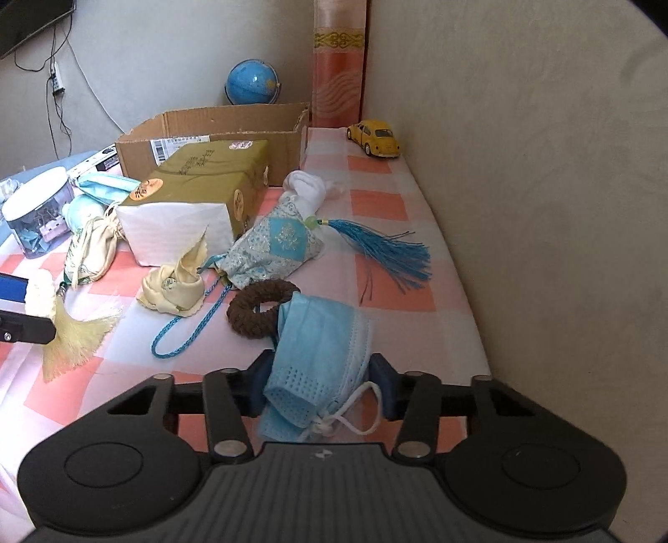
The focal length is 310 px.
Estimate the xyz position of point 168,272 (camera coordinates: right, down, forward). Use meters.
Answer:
(-0.105, -0.010, 0.192)

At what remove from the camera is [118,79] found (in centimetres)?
96.7

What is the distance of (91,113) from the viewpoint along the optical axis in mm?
1048

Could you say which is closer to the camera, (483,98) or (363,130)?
(483,98)

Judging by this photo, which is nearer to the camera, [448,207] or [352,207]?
[448,207]

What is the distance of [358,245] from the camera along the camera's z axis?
253mm

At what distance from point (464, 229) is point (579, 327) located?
146 mm

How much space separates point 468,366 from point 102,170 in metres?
0.564

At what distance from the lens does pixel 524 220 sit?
0.519 ft

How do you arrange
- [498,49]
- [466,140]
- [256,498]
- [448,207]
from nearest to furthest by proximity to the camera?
1. [256,498]
2. [498,49]
3. [466,140]
4. [448,207]

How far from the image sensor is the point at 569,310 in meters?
0.119

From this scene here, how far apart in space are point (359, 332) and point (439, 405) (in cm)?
8.6

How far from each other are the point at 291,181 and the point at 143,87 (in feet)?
4.493

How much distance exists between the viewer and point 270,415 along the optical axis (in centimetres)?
12.5

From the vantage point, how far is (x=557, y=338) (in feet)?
0.412

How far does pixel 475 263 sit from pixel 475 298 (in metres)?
0.027

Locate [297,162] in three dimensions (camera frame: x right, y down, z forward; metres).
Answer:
(-0.028, -0.133, 0.315)

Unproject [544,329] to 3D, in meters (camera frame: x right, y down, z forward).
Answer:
(0.120, 0.023, 0.137)

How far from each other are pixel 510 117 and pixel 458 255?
0.414ft

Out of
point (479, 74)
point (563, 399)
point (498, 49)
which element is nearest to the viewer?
point (563, 399)

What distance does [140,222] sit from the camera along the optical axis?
0.200m

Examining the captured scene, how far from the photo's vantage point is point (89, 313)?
0.191 metres
